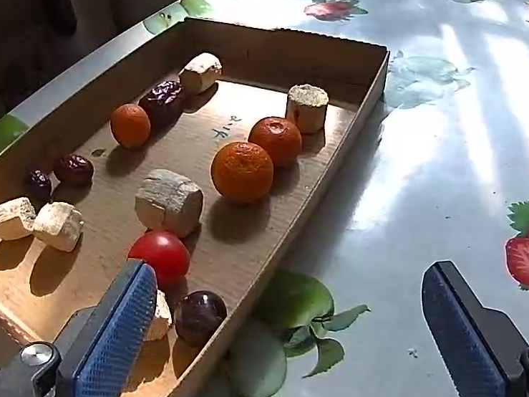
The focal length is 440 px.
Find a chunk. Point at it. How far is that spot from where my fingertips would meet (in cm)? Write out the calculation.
Where the fingertips would meet: at (291, 269), depth ≈ 12.9 cm
Chunk: at (169, 201), depth ≈ 22.4 cm
Forward = object depth − fingertip depth = 22.4 − 12.9 = 9.5 cm
Right of the fingertips ≈ -6.3 cm
Down from the fingertips ≈ -0.8 cm
Distance = √(forward² + right² + down²) = √(9.5² + (-6.3)² + (-0.8)²) = 11.4 cm
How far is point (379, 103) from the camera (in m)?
0.33
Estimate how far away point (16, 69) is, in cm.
151.5
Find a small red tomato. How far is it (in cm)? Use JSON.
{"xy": [157, 246], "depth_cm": 20.3}
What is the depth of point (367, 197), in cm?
26.0
